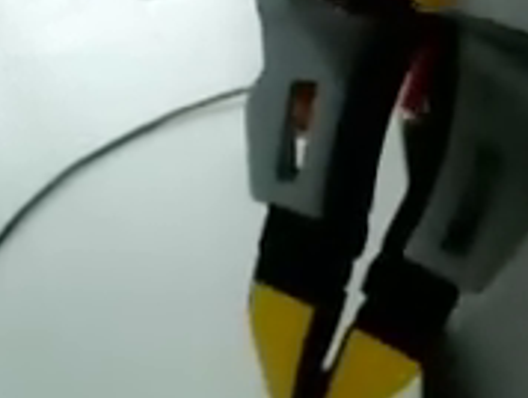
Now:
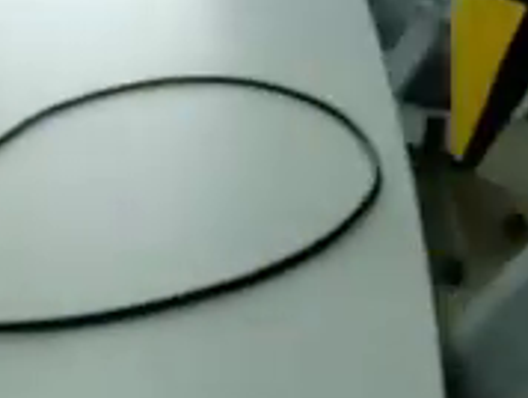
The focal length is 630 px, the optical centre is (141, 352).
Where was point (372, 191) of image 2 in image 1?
hidden
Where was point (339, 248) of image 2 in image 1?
hidden
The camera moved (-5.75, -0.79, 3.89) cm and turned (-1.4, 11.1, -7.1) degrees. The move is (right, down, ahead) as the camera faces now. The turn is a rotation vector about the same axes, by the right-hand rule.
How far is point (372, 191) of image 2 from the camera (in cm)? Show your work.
Same point in image 1: hidden, so can't triangulate
Depth by eye ~ 36.0 cm
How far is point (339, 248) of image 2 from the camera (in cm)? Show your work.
Same point in image 1: hidden, so can't triangulate
Depth by eye ~ 33.2 cm
